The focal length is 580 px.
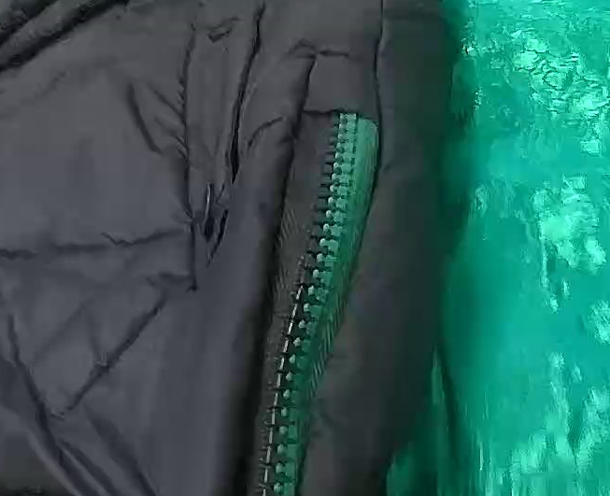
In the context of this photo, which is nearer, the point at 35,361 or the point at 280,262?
the point at 280,262

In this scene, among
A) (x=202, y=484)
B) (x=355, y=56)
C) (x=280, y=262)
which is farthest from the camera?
(x=355, y=56)

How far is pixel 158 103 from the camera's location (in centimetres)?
19.9

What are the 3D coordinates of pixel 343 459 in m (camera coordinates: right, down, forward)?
(0.007, 0.038, 0.100)

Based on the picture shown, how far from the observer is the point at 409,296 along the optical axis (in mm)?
119

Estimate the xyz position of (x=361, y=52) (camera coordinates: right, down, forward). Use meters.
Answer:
(0.016, -0.053, 0.150)

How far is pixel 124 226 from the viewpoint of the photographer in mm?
172

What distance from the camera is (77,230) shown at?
178mm

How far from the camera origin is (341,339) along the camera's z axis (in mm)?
111

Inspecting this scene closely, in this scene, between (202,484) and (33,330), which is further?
(33,330)

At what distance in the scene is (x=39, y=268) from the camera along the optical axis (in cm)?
17.4

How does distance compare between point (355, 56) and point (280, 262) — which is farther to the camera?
point (355, 56)

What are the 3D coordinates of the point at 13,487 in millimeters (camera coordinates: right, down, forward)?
(-78, 61, 130)

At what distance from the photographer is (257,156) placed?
0.432 ft

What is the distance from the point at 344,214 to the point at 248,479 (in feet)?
0.187

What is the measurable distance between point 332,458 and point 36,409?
0.090 metres

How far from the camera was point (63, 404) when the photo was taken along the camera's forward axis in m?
0.141

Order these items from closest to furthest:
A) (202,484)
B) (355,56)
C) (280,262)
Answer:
(202,484), (280,262), (355,56)

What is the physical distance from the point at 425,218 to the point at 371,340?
0.116ft

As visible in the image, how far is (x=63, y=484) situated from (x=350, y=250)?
91 mm

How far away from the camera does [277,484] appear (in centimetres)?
9.4

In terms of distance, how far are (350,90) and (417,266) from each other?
4.8 centimetres
